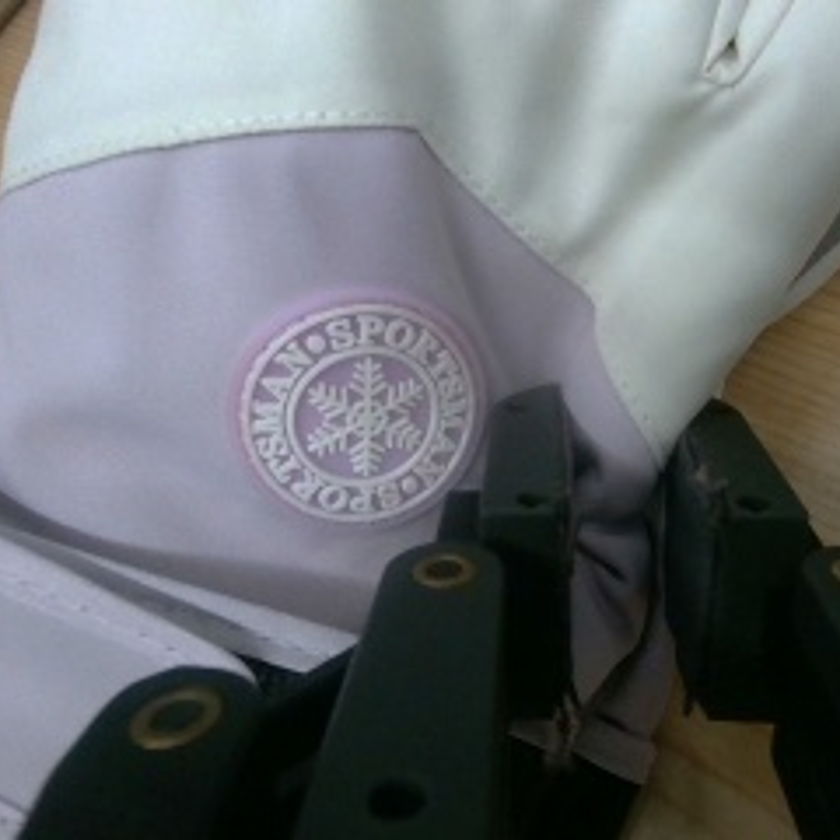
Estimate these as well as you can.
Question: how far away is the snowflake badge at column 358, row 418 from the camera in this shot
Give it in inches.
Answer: About 3in.

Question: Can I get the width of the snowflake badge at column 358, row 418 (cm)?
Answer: Approximately 3cm.

